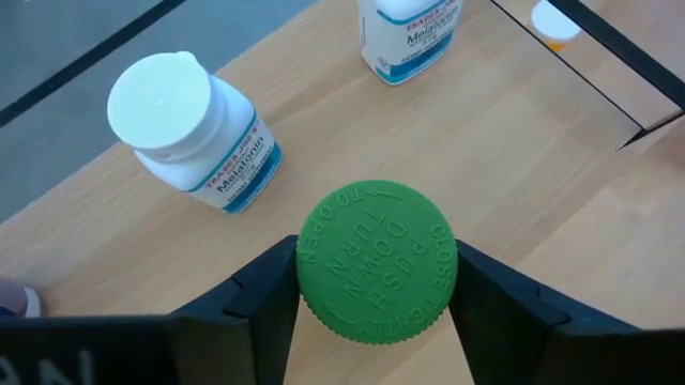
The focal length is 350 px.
(1) With the gripper opened to 90 mm, will the blue-capped bottle at <188, 123> fit between the fingers?
A) No
B) Yes
Solution: B)
(2) Tell me how wide the white cap at <165, 103> is.
A) 38 mm
B) 18 mm
C) 83 mm
Solution: A)
(3) What distance is there between the white cap at <165, 103> and the blue-capped bottle at <188, 123>?
A) 24 mm
B) 11 mm
Solution: B)
(4) Whats the length of the blue-capped bottle at <188, 123>
A) 153 mm
B) 85 mm
Solution: B)
